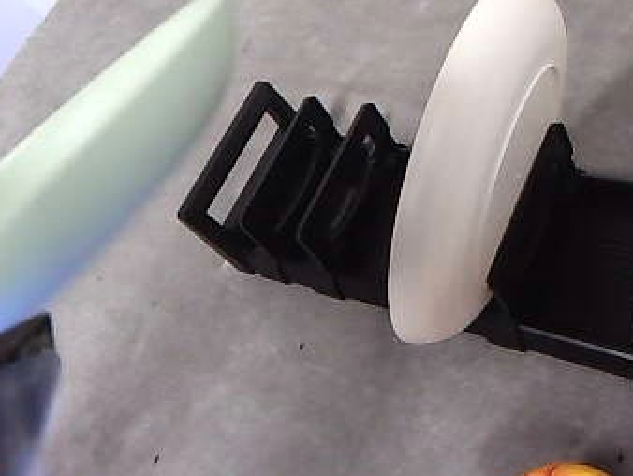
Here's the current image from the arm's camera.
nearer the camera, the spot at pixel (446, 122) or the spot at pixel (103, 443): spot at pixel (446, 122)
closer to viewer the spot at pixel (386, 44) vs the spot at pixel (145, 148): spot at pixel (145, 148)
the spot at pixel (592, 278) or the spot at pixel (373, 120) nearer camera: spot at pixel (592, 278)
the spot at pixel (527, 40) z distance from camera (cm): 38
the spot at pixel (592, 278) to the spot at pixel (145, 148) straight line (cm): 34
